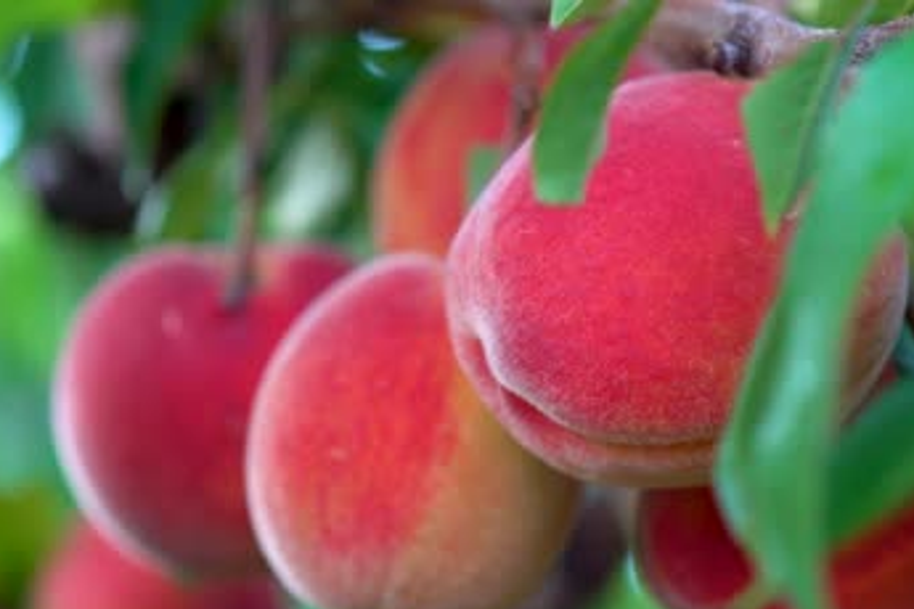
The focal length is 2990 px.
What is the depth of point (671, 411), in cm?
47.8
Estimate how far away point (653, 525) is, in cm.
57.4
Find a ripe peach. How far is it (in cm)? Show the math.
Pixel: (634, 292)
Edges: (502, 419), (751, 181)
Apparent span = √((751 - 502)² + (419 - 181)²) = 344 px
Real span ≈ 5.5 cm
Depth = focal length · real span / apparent span = 2990 · 5.5 / 344 = 47.8 cm
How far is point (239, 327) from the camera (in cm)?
66.3
